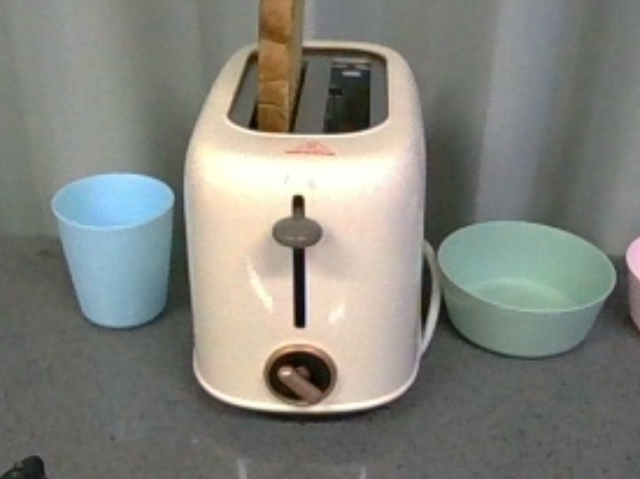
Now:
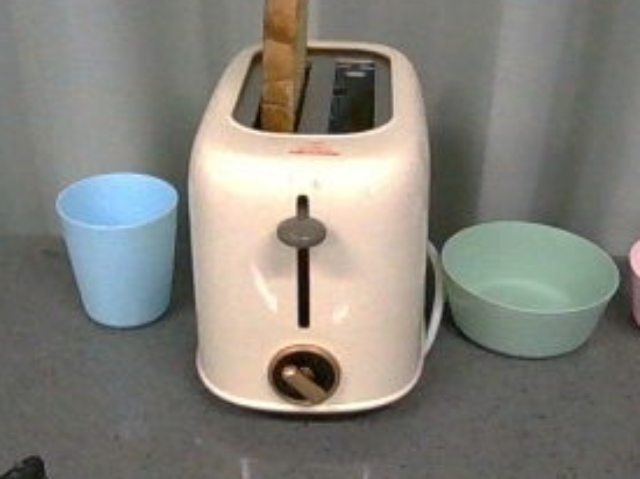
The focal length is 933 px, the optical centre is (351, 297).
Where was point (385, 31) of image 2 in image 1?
[381, 31]
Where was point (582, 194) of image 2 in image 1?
[579, 193]
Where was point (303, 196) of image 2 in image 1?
[299, 196]
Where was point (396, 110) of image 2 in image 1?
[392, 110]
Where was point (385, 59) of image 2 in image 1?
[381, 59]
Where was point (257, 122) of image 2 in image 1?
[252, 122]
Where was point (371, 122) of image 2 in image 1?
[366, 121]
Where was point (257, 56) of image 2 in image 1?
[252, 56]
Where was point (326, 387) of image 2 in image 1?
[323, 387]
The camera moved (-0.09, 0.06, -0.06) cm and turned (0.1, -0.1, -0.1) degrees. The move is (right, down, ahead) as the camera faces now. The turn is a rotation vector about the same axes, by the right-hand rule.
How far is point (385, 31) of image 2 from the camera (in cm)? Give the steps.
Same point in image 1: (381, 31)
Lens distortion: small
With the camera's turn undone = (381, 31) rotated by (-0.1, 0.1, 0.1) degrees = (383, 33)
Disparity in x = 383 − 385 = -2 px, too small to triangulate
Depth by eye ≈ 67.5 cm
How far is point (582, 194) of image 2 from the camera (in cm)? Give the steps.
Same point in image 1: (579, 193)
Lens distortion: small
With the camera's turn undone = (579, 193) rotated by (-0.1, 0.1, 0.1) degrees = (581, 195)
Disparity in x = 581 − 582 = -1 px, too small to triangulate
Depth by eye ≈ 73.7 cm
